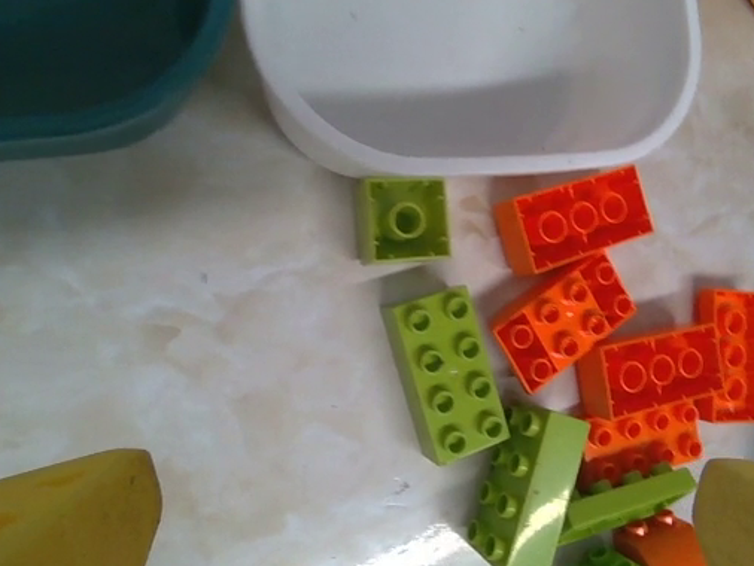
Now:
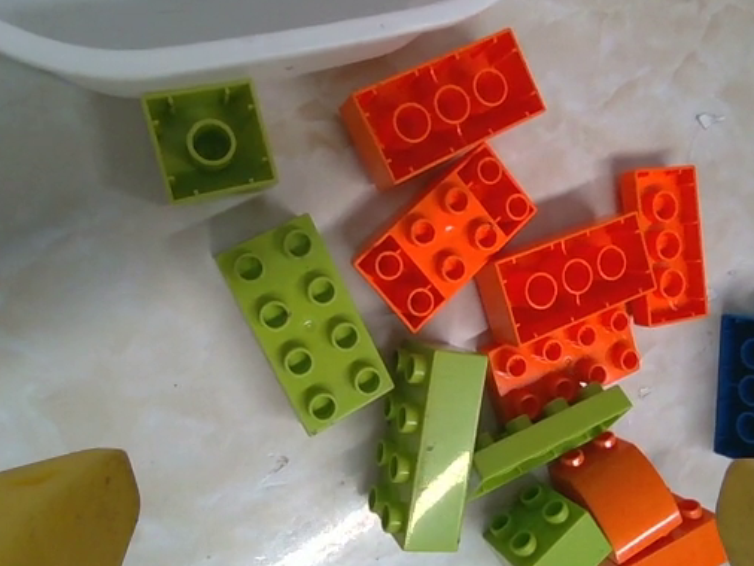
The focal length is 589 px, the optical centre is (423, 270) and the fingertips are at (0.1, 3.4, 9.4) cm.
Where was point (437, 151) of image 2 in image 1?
[566, 251]
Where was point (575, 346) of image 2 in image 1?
[651, 429]
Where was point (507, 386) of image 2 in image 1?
[591, 454]
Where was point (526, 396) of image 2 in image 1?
[607, 465]
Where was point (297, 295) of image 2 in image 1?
[450, 349]
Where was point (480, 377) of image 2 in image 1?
[582, 439]
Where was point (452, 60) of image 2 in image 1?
[588, 183]
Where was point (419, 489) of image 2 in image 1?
[523, 525]
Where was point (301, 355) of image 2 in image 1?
[446, 397]
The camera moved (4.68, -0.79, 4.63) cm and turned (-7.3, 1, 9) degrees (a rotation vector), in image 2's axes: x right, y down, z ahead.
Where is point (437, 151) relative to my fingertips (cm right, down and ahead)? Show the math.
Match in image 1: (566, 251)
Lens distortion: small
Corrected for the turn = (566, 251) rotated by (7.3, -1, -9) degrees = (547, 154)
Disparity in x = 547 − 437 = 110 px
Pixels from centre = 547 − 423 = 124 px
Depth = (focal length × move right − pixels from centre × move ahead) ÷ disparity = (589 × 4.68 − 124 × 4.63) ÷ 110 = (2756.52 − 574.12) ÷ 110 = 2182.4 ÷ 110 = 19.8 cm
Right of the camera = (x − centre x) × depth ÷ focal length = (437 − 423) × 19.8 ÷ 589 = 0.5 cm
Down from the camera = (y − centre y) × depth ÷ focal length = (151 − 270) × 19.8 ÷ 589 = -4.0 cm
Offset = (right, down, depth) − fingertips = (0.5, -4.0, 19.8) − (0.1, 3.4, 9.4) = (0.4, -7.4, 10.4) cm
Between the fingers? no
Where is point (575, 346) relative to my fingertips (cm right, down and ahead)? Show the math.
Match in image 1: (651, 429)
Lens distortion: small
Corrected for the turn = (651, 429) rotated by (7.3, -1, -9) degrees = (650, 315)
Disparity in x = 650 − 575 = 75 px
Pixels from centre = 650 − 423 = 227 px
Depth = (focal length × move right − pixels from centre × move ahead) ÷ disparity = (589 × 4.68 − 227 × 4.63) ÷ 75 = (2756.52 − 1051.01) ÷ 75 = 1705.51 ÷ 75 = 22.7 cm
Right of the camera = (x − centre x) × depth ÷ focal length = (575 − 423) × 22.7 ÷ 589 = 5.9 cm
Down from the camera = (y − centre y) × depth ÷ focal length = (346 − 270) × 22.7 ÷ 589 = 2.9 cm
Offset = (right, down, depth) − fingertips = (5.9, 2.9, 22.7) − (0.1, 3.4, 9.4) = (5.8, -0.5, 13.3) cm
Between the fingers? no
